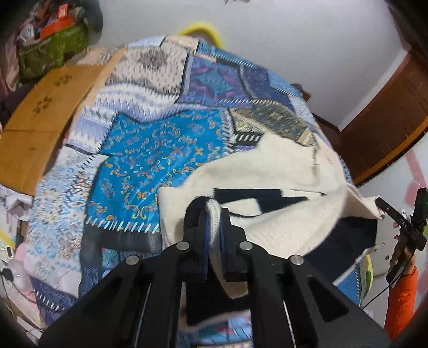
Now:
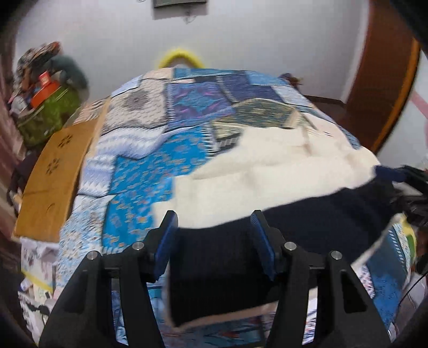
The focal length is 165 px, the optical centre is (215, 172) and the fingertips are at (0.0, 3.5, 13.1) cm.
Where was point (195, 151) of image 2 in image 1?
[212, 135]
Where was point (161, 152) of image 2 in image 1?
[169, 123]
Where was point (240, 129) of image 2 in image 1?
[258, 129]
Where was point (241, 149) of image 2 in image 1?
[260, 152]
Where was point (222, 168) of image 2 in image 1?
[240, 167]
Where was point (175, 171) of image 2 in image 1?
[187, 150]
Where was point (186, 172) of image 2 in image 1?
[201, 157]
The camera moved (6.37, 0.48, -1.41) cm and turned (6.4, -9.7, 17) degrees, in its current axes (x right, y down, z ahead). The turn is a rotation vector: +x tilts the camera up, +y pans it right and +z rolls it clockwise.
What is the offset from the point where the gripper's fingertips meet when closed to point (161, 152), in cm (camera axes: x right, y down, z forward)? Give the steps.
Same point in image 1: (169, 123)
Lens distortion: small
Without the rotation = (169, 123) rotated by (-6.4, 9.7, -17) degrees = (189, 154)
Shift in x = 189 - 161 = 28 px
Pixels from centre = 189 - 215 = -26 px
Depth = (focal length · move right - pixels from centre · move ahead) / shift = (165 · 6.37 - (-26) · (-1.41)) / 28 = (1051.05 - 36.66) / 28 = 1014.39 / 28 = 36.2 cm
Right of the camera ≈ -12.2 cm
Down from the camera ≈ -4.6 cm
From the fingertips = (right, down, depth) - fingertips = (-12.2, -4.6, 36.2) - (0.0, 3.5, 13.1) = (-12.2, -8.1, 23.1) cm
If I closed now, would that point be between the fingertips? no
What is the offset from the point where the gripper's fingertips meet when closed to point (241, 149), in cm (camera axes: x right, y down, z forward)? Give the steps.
Same point in image 1: (260, 152)
Lens distortion: small
Without the rotation = (260, 152) rotated by (-6.4, 9.7, -17) degrees = (285, 153)
Shift in x = 285 - 241 = 44 px
Pixels from centre = 285 - 215 = 70 px
Depth = (focal length · move right - pixels from centre · move ahead) / shift = (165 · 6.37 - 70 · (-1.41)) / 44 = (1051.05 - (-98.7)) / 44 = 1149.75 / 44 = 26.1 cm
Right of the camera = (x - centre x) · depth / focal length = (241 - 215) · 26.1 / 165 = 4.1 cm
Down from the camera = (y - centre y) · depth / focal length = (149 - 172) · 26.1 / 165 = -3.6 cm
From the fingertips = (right, down, depth) - fingertips = (4.1, -3.6, 26.1) - (0.0, 3.5, 13.1) = (4.1, -7.1, 13.0) cm
If I closed now, would that point be between the fingertips? no
